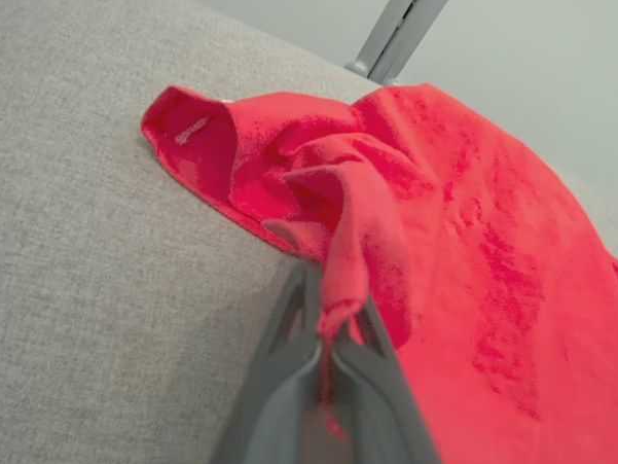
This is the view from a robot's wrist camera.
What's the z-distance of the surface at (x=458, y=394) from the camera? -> Close to 212 millimeters.
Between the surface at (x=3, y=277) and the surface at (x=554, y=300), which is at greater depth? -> The surface at (x=554, y=300) is further away.
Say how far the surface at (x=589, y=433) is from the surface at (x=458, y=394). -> About 75 millimeters.
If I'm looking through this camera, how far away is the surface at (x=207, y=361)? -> 185 millimeters or so.
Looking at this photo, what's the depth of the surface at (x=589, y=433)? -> It's about 230 millimeters away.
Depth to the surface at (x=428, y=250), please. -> Approximately 254 millimeters.
